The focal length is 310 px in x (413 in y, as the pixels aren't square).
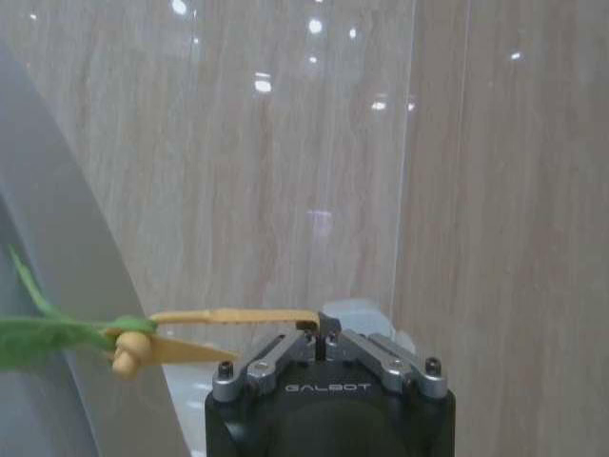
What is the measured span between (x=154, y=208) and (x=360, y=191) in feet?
1.436

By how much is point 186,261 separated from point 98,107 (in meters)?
0.311

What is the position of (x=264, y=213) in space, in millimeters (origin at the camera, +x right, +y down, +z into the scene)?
(-89, -27, 653)

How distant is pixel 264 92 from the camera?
64.8cm

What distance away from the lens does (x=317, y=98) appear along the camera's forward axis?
25.46 inches

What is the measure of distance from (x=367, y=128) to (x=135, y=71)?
50.0cm

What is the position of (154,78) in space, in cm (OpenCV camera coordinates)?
(-32.2, -24.3, 65.7)

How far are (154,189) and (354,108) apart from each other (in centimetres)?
44.3

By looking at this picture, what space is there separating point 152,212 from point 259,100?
0.290 m

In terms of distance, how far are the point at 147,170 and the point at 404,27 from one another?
59.1cm

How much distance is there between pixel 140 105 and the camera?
0.658 m

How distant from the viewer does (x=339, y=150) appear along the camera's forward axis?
64.4 centimetres

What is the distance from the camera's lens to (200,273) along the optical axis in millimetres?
659

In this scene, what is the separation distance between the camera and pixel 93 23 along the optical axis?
0.659 meters

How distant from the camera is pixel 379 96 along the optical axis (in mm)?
644

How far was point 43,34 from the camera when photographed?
0.660m

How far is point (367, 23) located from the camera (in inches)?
25.39

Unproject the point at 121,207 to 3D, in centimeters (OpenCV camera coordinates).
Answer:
(-39.6, -3.8, 66.1)
